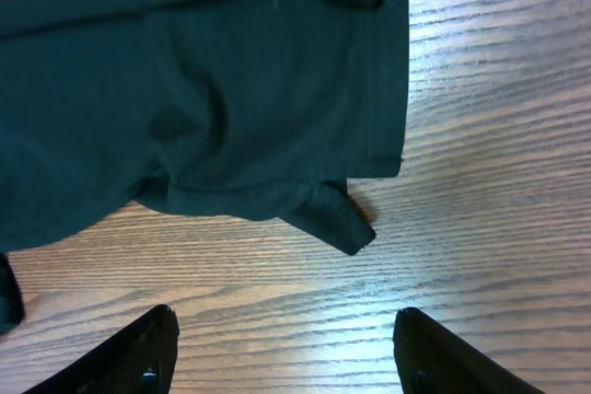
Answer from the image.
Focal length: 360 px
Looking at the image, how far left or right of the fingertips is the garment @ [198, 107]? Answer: Just about 5.0 cm left.
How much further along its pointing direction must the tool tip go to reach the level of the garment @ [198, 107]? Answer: Close to 13.1 cm.
